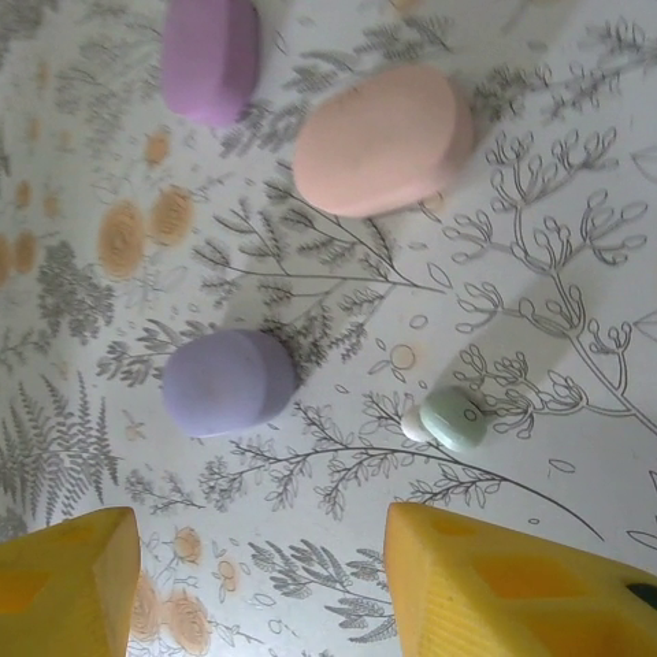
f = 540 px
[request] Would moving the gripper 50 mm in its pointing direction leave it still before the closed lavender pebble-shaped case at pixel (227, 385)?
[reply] Yep.
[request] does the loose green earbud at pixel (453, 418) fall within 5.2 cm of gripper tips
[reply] Nope.
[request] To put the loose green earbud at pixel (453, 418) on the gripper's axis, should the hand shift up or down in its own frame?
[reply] Down.
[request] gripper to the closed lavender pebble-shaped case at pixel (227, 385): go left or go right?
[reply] left
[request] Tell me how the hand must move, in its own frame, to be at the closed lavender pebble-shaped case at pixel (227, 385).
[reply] Left 11 mm, then down 35 mm, then forward 108 mm.
